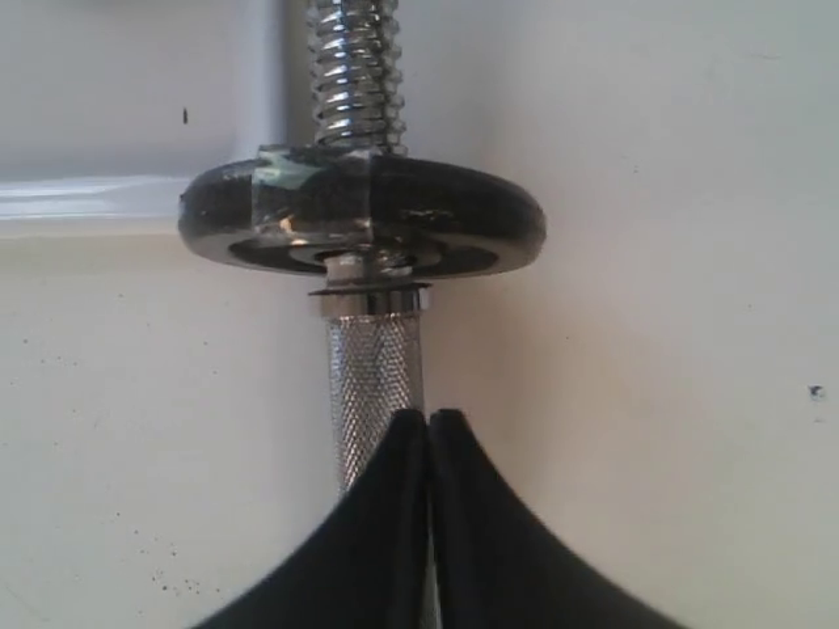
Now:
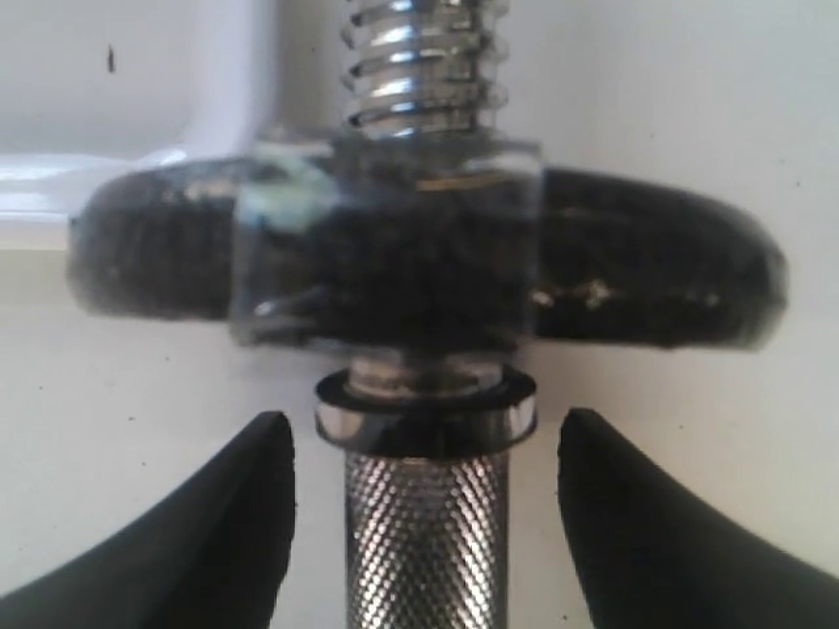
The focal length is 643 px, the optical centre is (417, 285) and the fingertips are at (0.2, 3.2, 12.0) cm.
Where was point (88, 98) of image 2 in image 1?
[171, 141]
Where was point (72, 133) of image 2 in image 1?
[161, 162]
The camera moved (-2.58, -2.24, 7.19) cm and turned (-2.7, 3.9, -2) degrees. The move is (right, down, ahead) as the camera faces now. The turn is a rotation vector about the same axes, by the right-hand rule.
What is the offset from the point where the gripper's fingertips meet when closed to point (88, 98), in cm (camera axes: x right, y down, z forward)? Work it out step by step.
Same point in image 1: (171, 141)
Lens distortion: small
Without the rotation = (171, 141) rotated by (2.7, -3.9, 2) degrees = (122, 94)
Shift in x = 122 − 88 = 34 px
Pixels from centre = 122 − 417 = -295 px
Depth = (focal length × move right − pixels from centre × move ahead) ÷ shift = (643 × (-2.58) − (-295) × 7.19) ÷ 34 = (-1658.94 − (-2121.05)) ÷ 34 = 462.11 ÷ 34 = 13.6 cm
Right of the camera = (x − centre x) × depth ÷ focal length = (88 − 417) × 13.6 ÷ 643 = -7.0 cm
Down from the camera = (y − centre y) × depth ÷ focal length = (98 − 285) × 13.6 ÷ 643 = -4.0 cm
Offset = (right, down, depth) − fingertips = (-7.0, -4.0, 13.6) − (0.2, 3.2, 12.0) = (-7.2, -7.2, 1.6) cm
Would the fingertips close on that exact spot? no
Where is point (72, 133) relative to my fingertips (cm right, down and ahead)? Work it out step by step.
Same point in image 1: (161, 162)
Lens distortion: small
Without the rotation = (161, 162) rotated by (2.7, -3.9, 2) degrees = (111, 116)
Shift in x = 111 − 72 = 39 px
Pixels from centre = 111 − 417 = -306 px
Depth = (focal length × move right − pixels from centre × move ahead) ÷ shift = (643 × (-2.58) − (-306) × 7.19) ÷ 39 = (-1658.94 − (-2200.14)) ÷ 39 = 541.2 ÷ 39 = 13.9 cm
Right of the camera = (x − centre x) × depth ÷ focal length = (72 − 417) × 13.9 ÷ 643 = -7.5 cm
Down from the camera = (y − centre y) × depth ÷ focal length = (133 − 285) × 13.9 ÷ 643 = -3.3 cm
Offset = (right, down, depth) − fingertips = (-7.5, -3.3, 13.9) − (0.2, 3.2, 12.0) = (-7.7, -6.5, 1.9) cm
Would the fingertips close on that exact spot? no
